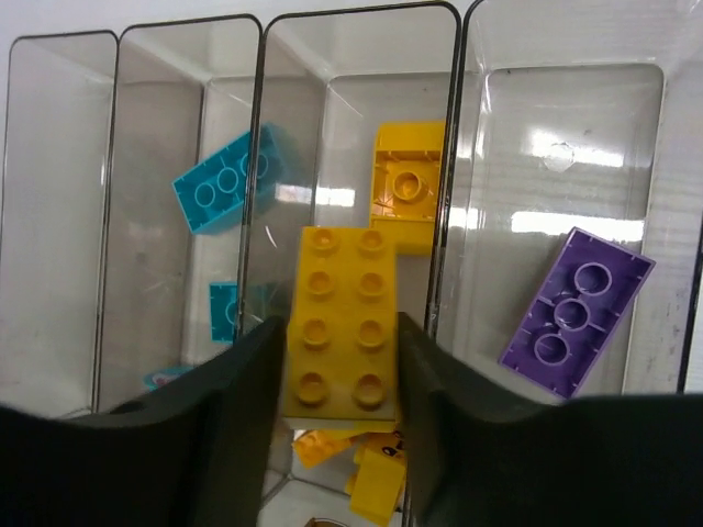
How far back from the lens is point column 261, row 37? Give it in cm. 17.1
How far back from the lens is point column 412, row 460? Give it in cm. 9.6
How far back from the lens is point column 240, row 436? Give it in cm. 8.8
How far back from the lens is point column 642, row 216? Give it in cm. 18.0
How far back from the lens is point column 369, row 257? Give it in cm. 14.5
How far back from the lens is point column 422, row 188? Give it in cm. 18.6
